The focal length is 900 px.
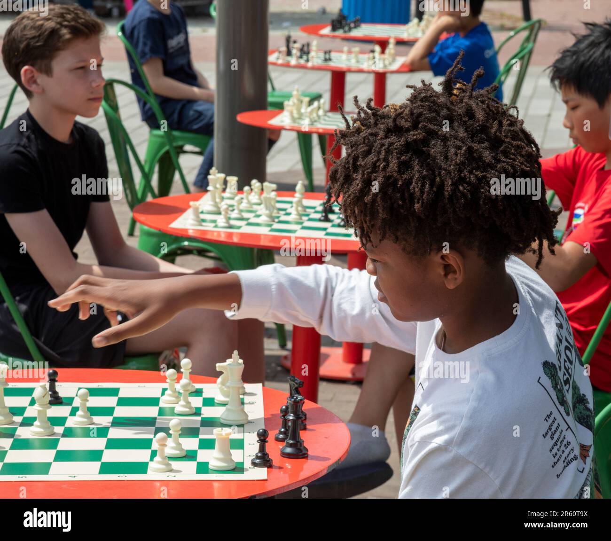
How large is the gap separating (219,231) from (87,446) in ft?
4.83

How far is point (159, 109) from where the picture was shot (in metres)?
4.58

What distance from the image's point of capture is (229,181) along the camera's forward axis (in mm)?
3578

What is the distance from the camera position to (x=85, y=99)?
3.06 metres

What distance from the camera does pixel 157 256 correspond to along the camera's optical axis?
432 centimetres

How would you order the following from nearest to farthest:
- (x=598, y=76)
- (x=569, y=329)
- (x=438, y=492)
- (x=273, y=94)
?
(x=438, y=492)
(x=569, y=329)
(x=598, y=76)
(x=273, y=94)

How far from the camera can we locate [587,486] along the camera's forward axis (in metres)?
1.55

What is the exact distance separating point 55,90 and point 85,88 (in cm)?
10

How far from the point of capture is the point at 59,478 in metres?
1.64

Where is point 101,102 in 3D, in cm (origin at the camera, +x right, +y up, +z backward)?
(-75, 61, -328)

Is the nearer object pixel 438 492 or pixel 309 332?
pixel 438 492

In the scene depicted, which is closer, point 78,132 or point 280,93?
point 78,132

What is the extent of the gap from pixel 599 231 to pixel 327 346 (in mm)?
2194

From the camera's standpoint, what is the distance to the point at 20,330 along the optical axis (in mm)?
2830

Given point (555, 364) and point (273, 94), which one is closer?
point (555, 364)

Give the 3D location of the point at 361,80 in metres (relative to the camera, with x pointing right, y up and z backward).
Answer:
(0.70, 2.37, -11.16)

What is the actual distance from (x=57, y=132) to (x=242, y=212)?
751mm

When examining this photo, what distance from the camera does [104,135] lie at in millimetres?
8500

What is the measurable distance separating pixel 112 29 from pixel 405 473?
557 inches

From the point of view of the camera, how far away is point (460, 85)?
5.51ft

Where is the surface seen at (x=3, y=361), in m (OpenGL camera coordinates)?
(-0.98, -0.29, -2.90)

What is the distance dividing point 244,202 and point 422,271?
2011 millimetres

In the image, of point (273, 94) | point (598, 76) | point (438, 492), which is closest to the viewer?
point (438, 492)
